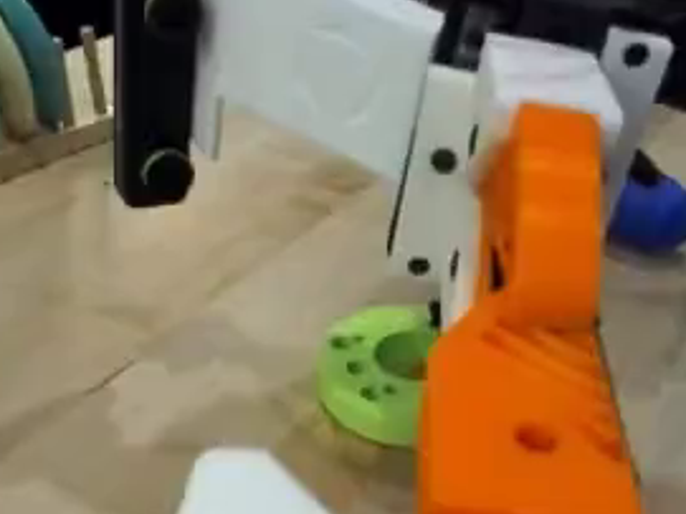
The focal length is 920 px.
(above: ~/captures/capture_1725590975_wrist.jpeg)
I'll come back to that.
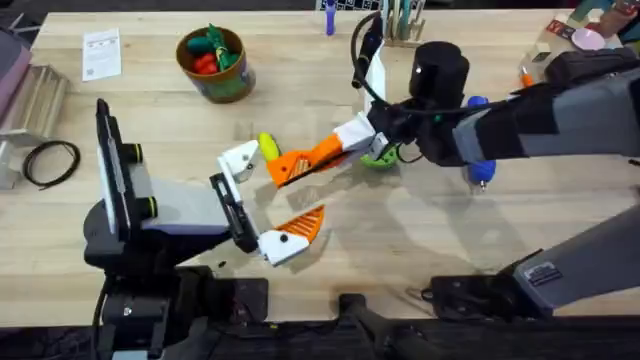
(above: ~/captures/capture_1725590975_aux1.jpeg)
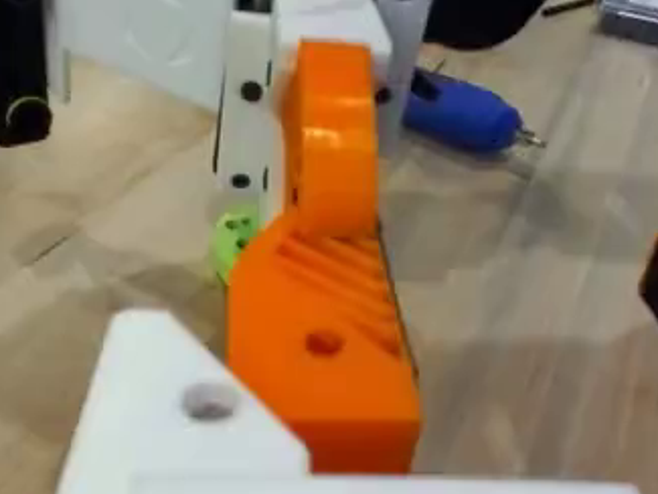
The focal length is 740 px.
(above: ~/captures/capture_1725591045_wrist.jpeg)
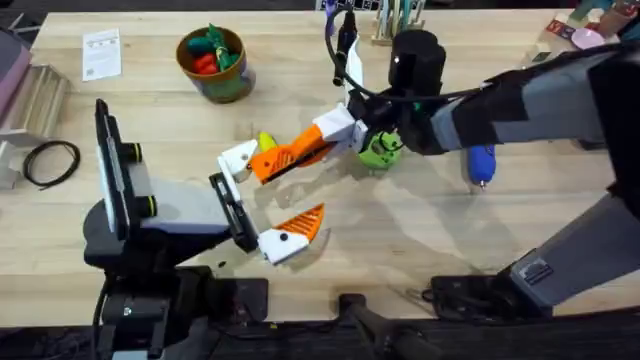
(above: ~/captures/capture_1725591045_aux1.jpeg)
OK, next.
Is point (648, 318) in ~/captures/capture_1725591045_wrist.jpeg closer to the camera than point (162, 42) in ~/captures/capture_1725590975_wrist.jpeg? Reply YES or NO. NO
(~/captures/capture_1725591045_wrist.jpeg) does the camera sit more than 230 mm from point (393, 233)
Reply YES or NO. YES
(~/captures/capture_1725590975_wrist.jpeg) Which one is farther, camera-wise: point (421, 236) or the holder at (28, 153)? holder at (28, 153)
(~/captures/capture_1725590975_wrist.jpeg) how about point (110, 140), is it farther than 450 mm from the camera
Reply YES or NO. YES
